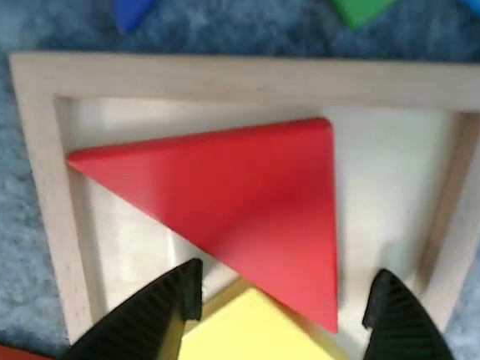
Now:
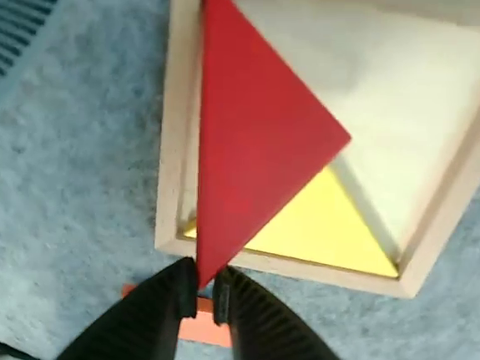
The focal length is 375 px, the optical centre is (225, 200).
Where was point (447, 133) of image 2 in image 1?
[377, 172]
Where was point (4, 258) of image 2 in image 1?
out of view
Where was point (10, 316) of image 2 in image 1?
out of view
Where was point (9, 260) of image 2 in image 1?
out of view
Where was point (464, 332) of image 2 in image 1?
out of view
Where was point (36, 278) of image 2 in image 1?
out of view
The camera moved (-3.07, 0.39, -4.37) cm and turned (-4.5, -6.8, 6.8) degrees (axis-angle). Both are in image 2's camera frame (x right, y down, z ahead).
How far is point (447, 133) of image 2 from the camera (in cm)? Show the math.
Same point in image 1: (377, 172)
Lens distortion: small
Corrected for the turn = (377, 172) rotated by (4.5, 6.8, -6.8) degrees = (427, 118)
Shift in x = 427 - 447 = -20 px
Pixels from centre = 427 - 225 = 202 px
Depth = (focal length * move right - pixels from centre * move ahead) / shift = (375 * (-3.07) - 202 * (-4.37)) / (-20) = (-1151.25 - (-882.74)) / (-20) = -268.51 / (-20) = 13.4 cm
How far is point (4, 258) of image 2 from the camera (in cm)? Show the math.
Same point in image 1: out of view, so can't triangulate
Depth by eye: about 19.8 cm
